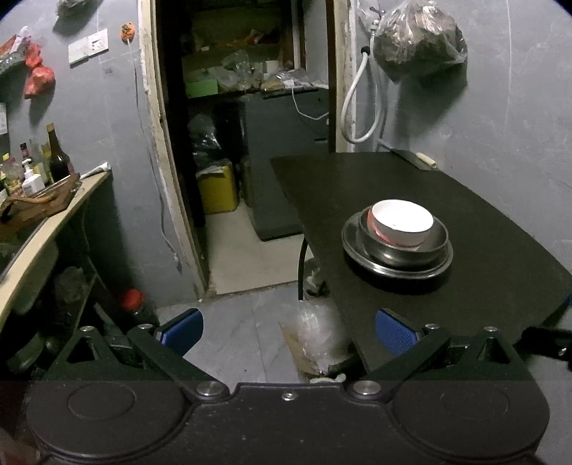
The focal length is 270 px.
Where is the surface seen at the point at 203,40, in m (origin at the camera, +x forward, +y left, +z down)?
(1.530, 0.654, -1.586)

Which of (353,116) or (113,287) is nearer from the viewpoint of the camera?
(353,116)

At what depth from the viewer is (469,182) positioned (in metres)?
0.578

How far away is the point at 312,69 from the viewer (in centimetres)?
152.7

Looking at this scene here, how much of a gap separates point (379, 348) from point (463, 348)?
187 mm

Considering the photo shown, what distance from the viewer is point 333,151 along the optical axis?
1.128m

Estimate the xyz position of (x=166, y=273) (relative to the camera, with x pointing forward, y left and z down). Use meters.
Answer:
(1.170, 0.578, 0.129)

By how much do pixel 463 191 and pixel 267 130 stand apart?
1013 mm

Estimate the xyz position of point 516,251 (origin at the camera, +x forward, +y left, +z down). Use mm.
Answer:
(362, -424, 10)

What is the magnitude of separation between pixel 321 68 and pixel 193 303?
155.1cm

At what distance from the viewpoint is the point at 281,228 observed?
166.2 centimetres

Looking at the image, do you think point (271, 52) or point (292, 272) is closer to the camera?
point (292, 272)

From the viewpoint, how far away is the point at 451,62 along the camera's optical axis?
45.3 centimetres

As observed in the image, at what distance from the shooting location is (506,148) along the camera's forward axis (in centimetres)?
42.8

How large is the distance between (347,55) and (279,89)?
1.901ft

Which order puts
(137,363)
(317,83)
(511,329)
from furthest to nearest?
(317,83) → (511,329) → (137,363)

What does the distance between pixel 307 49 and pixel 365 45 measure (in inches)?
42.41

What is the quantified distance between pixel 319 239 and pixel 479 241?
298 millimetres

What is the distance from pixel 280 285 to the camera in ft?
4.559

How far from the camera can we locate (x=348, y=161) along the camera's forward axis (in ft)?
2.370

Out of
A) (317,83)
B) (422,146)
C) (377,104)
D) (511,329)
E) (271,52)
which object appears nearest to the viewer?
(511,329)

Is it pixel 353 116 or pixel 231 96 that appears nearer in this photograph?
pixel 353 116

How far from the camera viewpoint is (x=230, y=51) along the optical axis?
5.491ft
